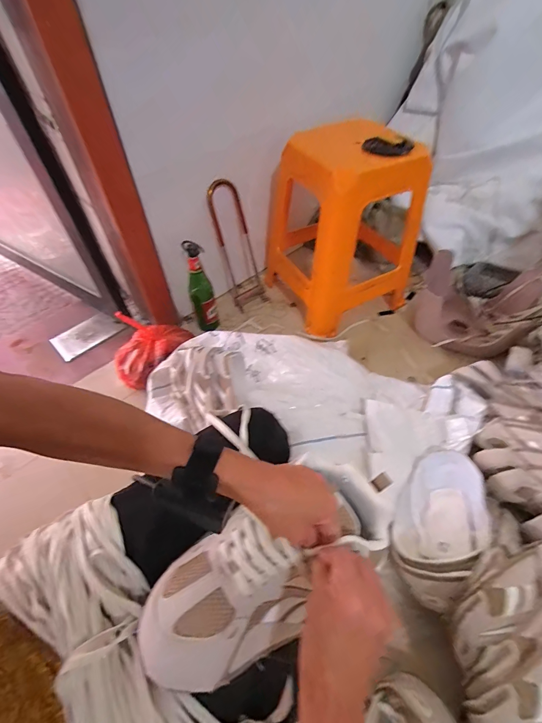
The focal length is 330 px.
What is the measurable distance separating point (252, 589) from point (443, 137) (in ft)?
5.035

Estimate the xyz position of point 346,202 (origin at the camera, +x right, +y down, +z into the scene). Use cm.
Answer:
(16.9, -35.6, 74.2)

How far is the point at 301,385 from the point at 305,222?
0.604m

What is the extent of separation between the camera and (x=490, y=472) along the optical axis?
68.9 cm

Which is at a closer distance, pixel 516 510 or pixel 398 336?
pixel 516 510

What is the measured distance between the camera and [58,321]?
1.092 meters

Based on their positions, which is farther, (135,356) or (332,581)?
(135,356)

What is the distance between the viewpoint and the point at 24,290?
110.8 centimetres

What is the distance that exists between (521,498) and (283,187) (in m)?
0.947

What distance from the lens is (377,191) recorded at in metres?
0.759

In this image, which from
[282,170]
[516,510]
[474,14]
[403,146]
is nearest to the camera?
[516,510]

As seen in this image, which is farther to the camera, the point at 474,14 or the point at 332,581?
the point at 474,14

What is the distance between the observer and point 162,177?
816 mm

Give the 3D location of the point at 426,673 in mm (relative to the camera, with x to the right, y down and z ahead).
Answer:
(262, 525, 559)

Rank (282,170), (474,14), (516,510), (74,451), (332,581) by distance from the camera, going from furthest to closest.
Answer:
(474,14) > (282,170) > (516,510) > (332,581) > (74,451)

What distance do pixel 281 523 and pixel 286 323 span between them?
2.752 ft

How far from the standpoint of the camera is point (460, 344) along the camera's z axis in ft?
3.120

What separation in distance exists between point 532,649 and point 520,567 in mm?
104

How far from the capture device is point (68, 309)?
1.084m

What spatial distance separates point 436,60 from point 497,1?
18.1 cm

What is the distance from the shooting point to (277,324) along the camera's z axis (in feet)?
3.508

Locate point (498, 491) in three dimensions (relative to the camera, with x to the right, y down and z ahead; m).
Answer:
(0.461, 0.264, 0.671)

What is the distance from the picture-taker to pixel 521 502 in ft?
2.156
